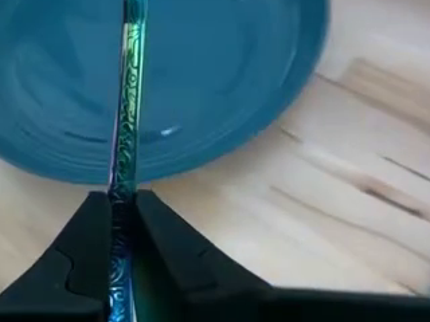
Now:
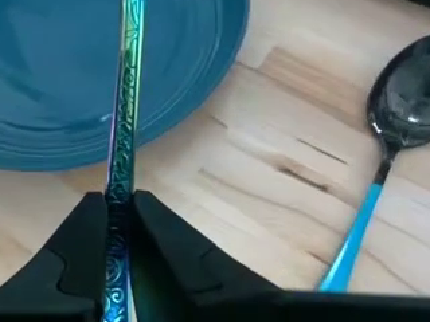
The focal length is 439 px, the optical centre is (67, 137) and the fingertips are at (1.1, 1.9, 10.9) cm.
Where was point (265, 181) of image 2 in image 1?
[347, 202]
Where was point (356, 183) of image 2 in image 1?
out of view
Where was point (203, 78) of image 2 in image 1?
[278, 92]
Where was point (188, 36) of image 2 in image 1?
[260, 47]
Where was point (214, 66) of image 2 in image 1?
[290, 79]
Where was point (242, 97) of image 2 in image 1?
[319, 110]
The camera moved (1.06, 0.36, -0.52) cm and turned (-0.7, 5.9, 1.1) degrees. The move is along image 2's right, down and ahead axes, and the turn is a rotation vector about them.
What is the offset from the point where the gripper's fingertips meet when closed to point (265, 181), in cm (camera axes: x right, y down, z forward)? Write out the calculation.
Match in image 1: (347, 202)
Lens distortion: small
With the camera's turn undone = (347, 202) rotated by (0.7, -5.9, -1.1) degrees = (288, 188)
Parallax in x = 288 - 265 = 23 px
Pixels from centre = 288 - 67 = 221 px
Depth = (focal length * move right - pixels from centre * move ahead) / parallax = (439 * 1.06 - 221 * (-0.52)) / 23 = (465.34 - (-114.92)) / 23 = 580.26 / 23 = 25.2 cm
Right of the camera = (x - centre x) * depth / focal length = (265 - 67) * 25.2 / 439 = 11.4 cm
Down from the camera = (y - centre y) * depth / focal length = (181 - 137) * 25.2 / 439 = 2.5 cm
From the fingertips = (right, down, depth) - fingertips = (11.4, 2.5, 25.2) - (1.1, 1.9, 10.9) = (10.3, 0.6, 14.3) cm
Between the fingers? no
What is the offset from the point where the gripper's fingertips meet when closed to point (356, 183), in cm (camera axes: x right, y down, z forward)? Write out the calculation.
Match in image 1: out of view, so can't triangulate
Depth by eye: about 23.3 cm
Right of the camera: about 15.5 cm
Down from the camera: about 2.5 cm
From the fingertips = (right, down, depth) - fingertips = (15.5, 2.5, 23.3) - (1.1, 1.9, 10.9) = (14.4, 0.6, 12.4) cm
Between the fingers? no
